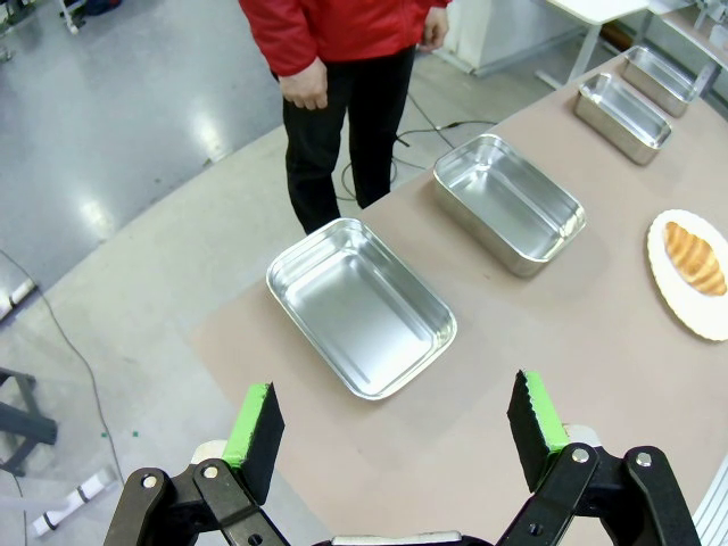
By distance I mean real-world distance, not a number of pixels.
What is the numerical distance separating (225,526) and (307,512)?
1176 millimetres

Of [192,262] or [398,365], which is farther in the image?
[192,262]

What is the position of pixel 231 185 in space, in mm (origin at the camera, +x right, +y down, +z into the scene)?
(-570, -401, 1685)

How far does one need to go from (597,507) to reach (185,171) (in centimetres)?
194.8

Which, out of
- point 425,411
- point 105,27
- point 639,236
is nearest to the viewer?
point 425,411

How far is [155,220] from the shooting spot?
1612 millimetres

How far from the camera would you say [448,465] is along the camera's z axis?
1.263 ft

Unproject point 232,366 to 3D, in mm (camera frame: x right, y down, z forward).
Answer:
(-144, 96, 430)

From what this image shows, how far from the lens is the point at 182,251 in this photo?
5.050ft

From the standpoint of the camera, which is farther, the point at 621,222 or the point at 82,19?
the point at 82,19

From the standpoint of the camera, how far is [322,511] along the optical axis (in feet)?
1.190

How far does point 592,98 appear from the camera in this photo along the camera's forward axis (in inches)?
22.99

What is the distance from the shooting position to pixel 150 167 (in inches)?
68.71

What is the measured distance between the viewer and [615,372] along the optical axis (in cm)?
42.7

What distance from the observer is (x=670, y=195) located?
56.1 cm

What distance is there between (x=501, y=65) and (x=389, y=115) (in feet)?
4.855

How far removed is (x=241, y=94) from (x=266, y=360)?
1937 mm
